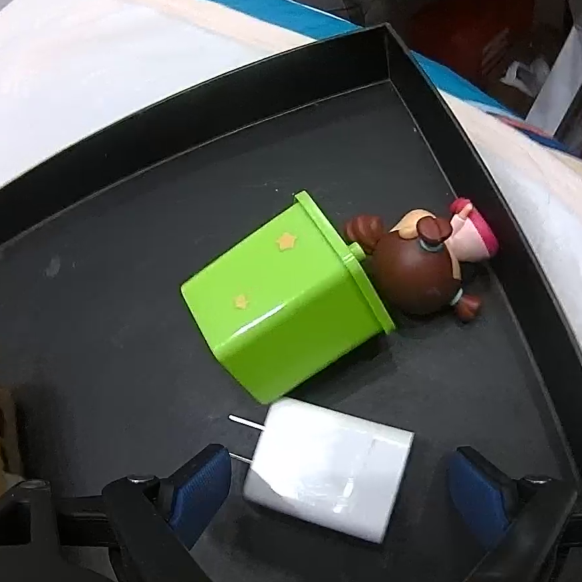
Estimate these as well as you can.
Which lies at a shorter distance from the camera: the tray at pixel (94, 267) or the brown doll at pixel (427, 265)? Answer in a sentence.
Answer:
Of the tray at pixel (94, 267) and the brown doll at pixel (427, 265), nearest the camera position is the brown doll.
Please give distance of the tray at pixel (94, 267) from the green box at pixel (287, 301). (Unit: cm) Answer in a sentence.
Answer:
Measured in 3D, the distance from the tray at pixel (94, 267) to the green box at pixel (287, 301) is 12.0 cm.
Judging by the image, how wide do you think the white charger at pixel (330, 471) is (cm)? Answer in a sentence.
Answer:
A gripper closing on the white charger at pixel (330, 471) needs an opening of about 4.5 cm.
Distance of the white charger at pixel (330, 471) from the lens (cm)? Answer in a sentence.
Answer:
The range from the camera to the white charger at pixel (330, 471) is 14.4 cm.
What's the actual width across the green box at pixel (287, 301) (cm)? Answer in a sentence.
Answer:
The width across the green box at pixel (287, 301) works out to 4.9 cm.
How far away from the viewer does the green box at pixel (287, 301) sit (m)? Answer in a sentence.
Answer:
From where the picture was taken, the green box at pixel (287, 301) is about 0.135 m away.
